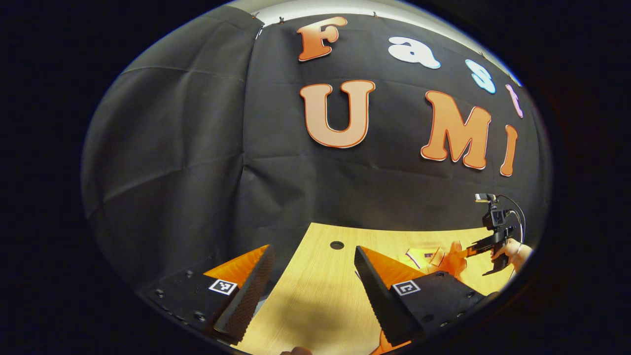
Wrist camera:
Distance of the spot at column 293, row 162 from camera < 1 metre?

Yes.

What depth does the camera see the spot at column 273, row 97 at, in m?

0.585 metres.

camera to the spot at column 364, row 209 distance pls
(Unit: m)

0.678 metres.

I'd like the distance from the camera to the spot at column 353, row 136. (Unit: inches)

22.8 inches.

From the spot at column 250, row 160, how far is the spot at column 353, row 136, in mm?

455 millimetres.

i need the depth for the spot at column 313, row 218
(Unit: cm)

76.8 centimetres.

